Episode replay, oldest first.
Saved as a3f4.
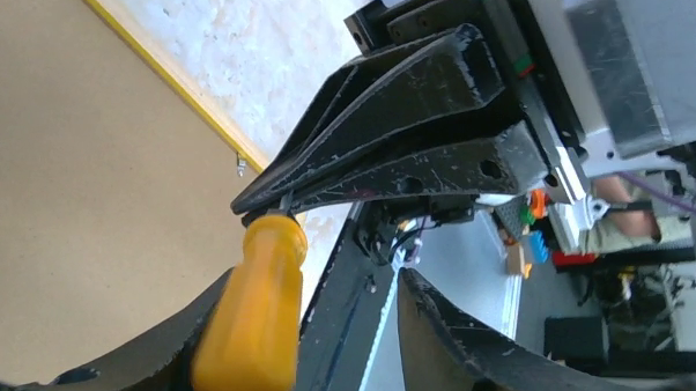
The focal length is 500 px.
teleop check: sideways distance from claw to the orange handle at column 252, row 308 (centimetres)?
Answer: 1.3 centimeters left
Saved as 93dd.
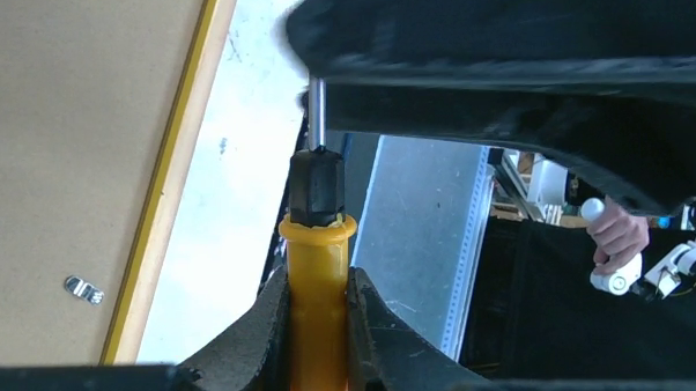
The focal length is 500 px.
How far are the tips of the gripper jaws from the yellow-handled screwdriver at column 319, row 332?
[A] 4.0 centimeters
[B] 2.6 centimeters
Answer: B
